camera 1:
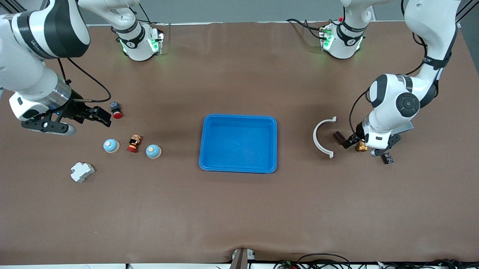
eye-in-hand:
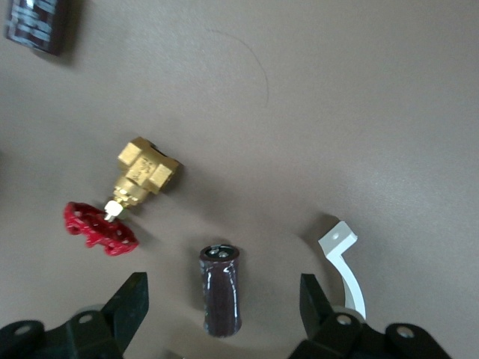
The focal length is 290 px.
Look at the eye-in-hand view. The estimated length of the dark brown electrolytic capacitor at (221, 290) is 7 centimetres.
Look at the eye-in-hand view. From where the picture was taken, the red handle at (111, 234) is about 19 centimetres away.
